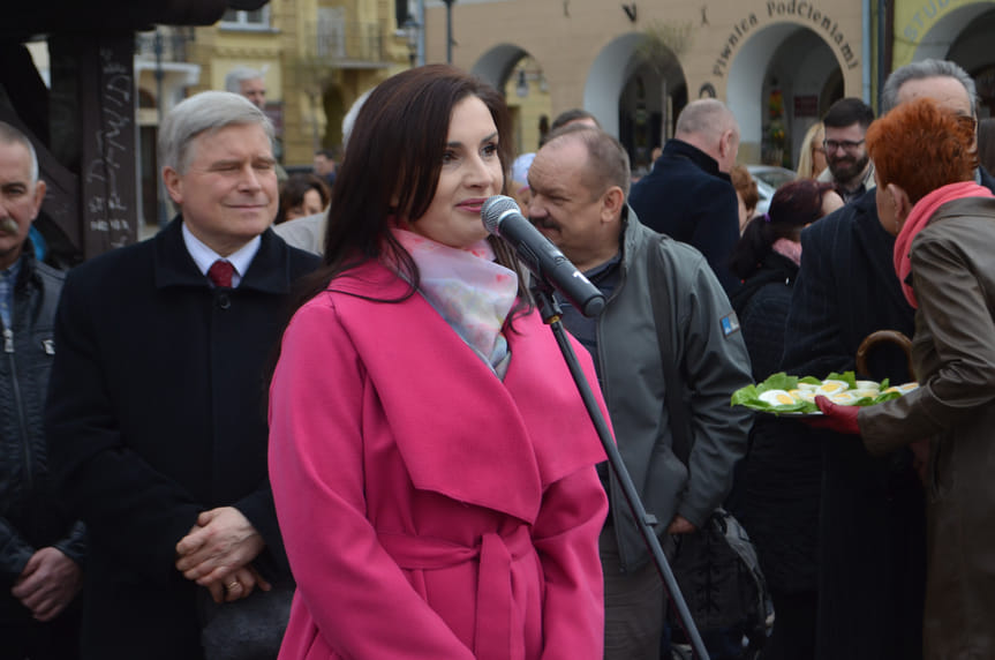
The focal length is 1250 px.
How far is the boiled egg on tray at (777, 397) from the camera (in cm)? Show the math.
Edge pixels: (758, 398), (795, 398)
Real size parallel to the image plane ~ 10.9 cm
Size in pixels = 795 - 758 = 37 px
Depth = focal length * real size / size in pixels = 1250 * 10.9 / 37 = 368.2 cm
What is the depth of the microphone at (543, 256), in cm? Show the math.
Edge pixels: (486, 201), (596, 316)
Real size parallel to the image plane ~ 26.6 cm
Size in pixels = sqrt((596 - 486)**2 + (316 - 201)**2) = 159 px
Depth = focal length * real size / size in pixels = 1250 * 26.6 / 159 = 209.1 cm
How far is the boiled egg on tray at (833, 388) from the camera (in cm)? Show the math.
Edge pixels: (818, 388), (848, 388)
Real size parallel to the image plane ~ 8.8 cm
Size in pixels = 848 - 818 = 30 px
Depth = focal length * real size / size in pixels = 1250 * 8.8 / 30 = 366.7 cm
